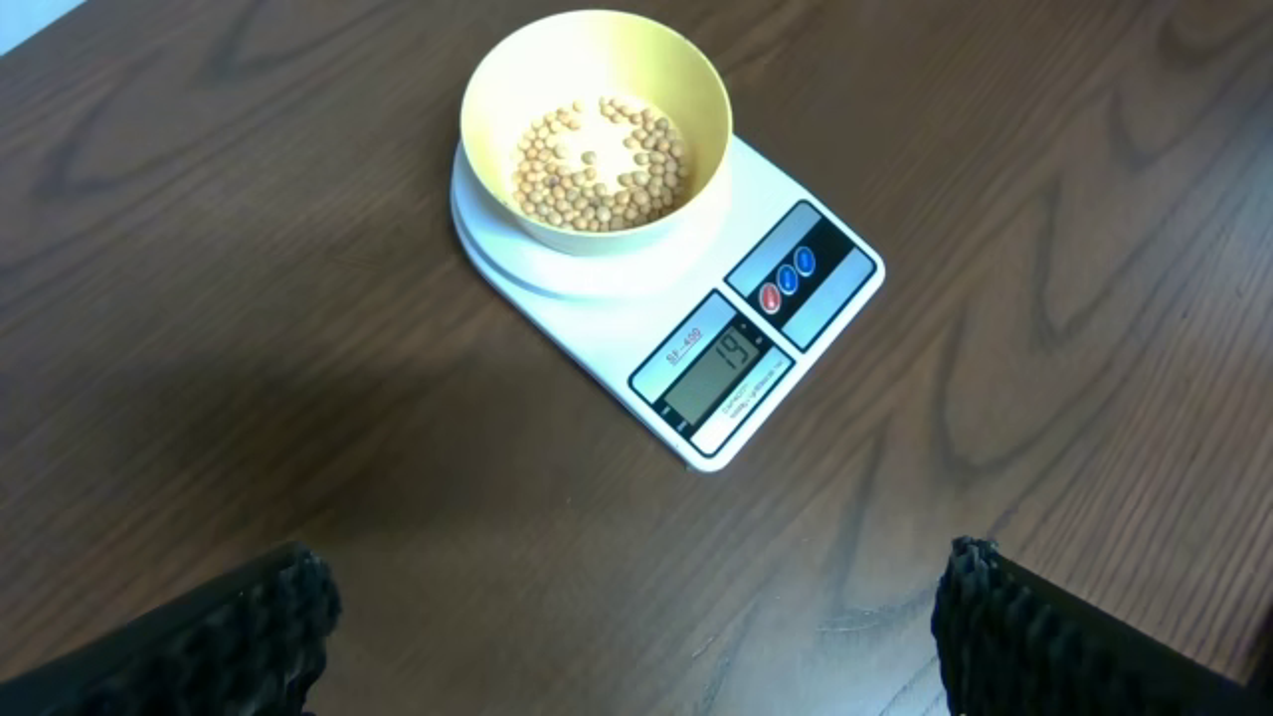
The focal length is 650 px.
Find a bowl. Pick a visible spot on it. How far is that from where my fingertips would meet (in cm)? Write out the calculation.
Where the fingertips would meet: pixel (634, 587), depth ≈ 9.5 cm
Bowl: pixel (585, 56), depth ≈ 31.7 cm
Ahead = object depth - fingertip depth = 31.7 - 9.5 = 22.2 cm
Right of the fingertips ≈ -2.6 cm
Down from the fingertips ≈ -18.2 cm
Distance = sqrt(ahead^2 + right^2 + down^2) = sqrt(22.2^2 + (-2.6)^2 + (-18.2)^2) = 28.8 cm
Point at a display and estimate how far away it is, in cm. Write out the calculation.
Position in the image: (730, 355)
Opposite edges: (678, 411), (744, 339)
Size in the image = sqrt((744 - 678)^2 + (411 - 339)^2) = 98 px
True size ≈ 4.9 cm
Distance from the camera = focal length * true size / size in the image = 650 * 4.9 / 98 = 32.5 cm
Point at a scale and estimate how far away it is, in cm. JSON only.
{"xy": [697, 319], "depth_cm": 32.0}
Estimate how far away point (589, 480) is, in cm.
31.2
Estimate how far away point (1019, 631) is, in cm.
7.8
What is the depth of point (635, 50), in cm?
31.1
